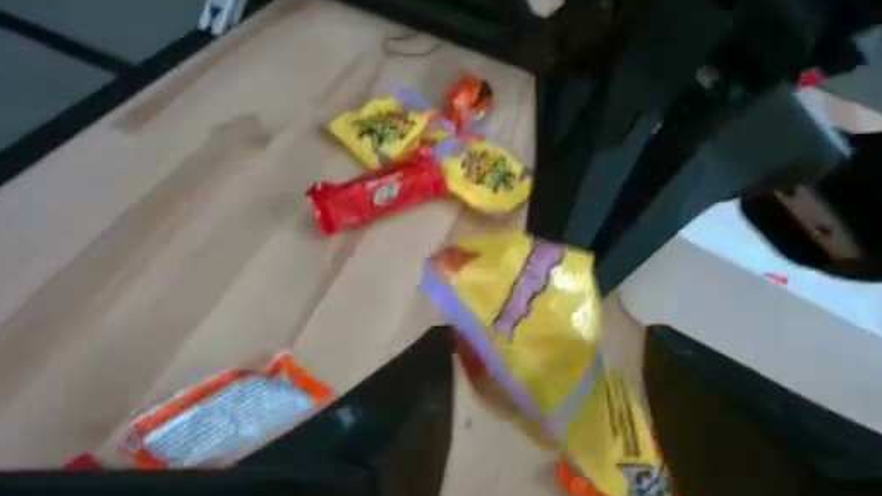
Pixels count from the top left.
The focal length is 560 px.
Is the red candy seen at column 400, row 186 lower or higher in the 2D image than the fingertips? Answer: In the 2D image, the red candy seen at column 400, row 186 appears higher than the fingertips.
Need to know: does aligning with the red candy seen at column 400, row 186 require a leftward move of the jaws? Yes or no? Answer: yes
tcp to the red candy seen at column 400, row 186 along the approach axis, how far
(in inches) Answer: Roughly 9.9 in.
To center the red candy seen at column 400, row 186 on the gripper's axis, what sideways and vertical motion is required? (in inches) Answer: Move 3.1 in left and 0.9 in down.
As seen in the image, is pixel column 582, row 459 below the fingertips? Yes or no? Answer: Yes.
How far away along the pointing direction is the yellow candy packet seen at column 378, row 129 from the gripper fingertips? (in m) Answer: 0.299 m more.
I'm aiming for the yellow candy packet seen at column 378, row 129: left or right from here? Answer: Easy: left.
